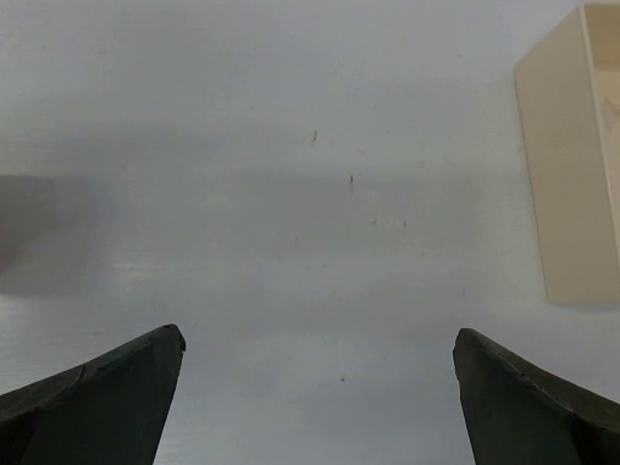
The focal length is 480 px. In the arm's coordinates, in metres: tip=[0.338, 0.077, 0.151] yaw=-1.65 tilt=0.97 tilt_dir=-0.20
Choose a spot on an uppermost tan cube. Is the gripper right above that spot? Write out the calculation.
Uppermost tan cube: pixel (614, 90)
Going straight down, the gripper lands at: (289, 330)
Gap right in the image ≈ 0.230 m
Gap up in the image ≈ 0.169 m
Image right, in the arm's axes = (cos(yaw), sin(yaw)) = (cos(-1.65), sin(-1.65)) = (-0.079, -0.997)
Image up, in the arm's axes = (-sin(yaw), cos(yaw)) = (0.997, -0.079)
Move = gap right × image right + gap up × image up = 0.230 × (-0.079, -0.997) + 0.169 × (0.997, -0.079) = (0.150, -0.243) m
New position = tip + move = (0.338, 0.077) + (0.150, -0.243) = (0.488, -0.166) m
Length of the move = √(0.150² + (-0.243)²) = 0.286 m
Lined up (within 0.02 m)? 0.286 ≥ 0.02, so no
